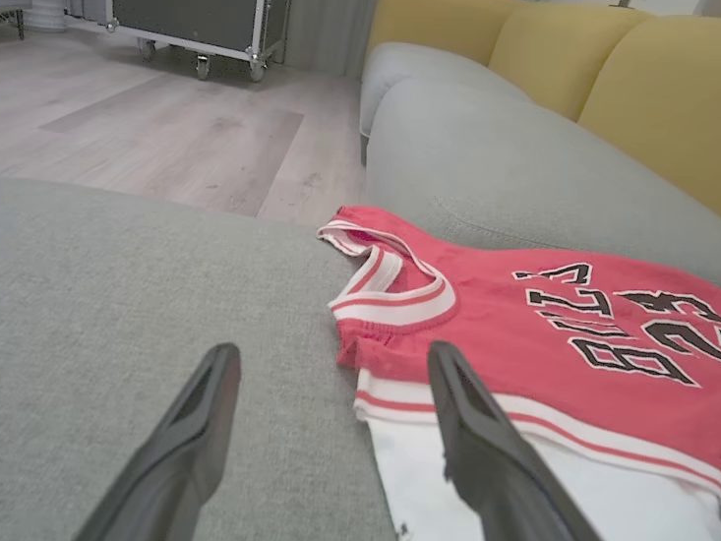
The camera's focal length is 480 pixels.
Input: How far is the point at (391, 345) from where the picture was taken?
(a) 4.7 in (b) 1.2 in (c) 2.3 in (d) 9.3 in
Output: d
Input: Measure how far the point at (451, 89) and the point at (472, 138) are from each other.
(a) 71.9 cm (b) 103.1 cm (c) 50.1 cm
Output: c
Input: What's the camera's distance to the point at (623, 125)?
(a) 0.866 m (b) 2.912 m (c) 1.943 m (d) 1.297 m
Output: d
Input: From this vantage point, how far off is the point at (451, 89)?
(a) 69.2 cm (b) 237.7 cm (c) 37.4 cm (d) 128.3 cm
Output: d
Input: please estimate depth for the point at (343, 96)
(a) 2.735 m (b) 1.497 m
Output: a
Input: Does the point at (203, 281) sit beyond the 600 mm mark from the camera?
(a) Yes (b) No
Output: b
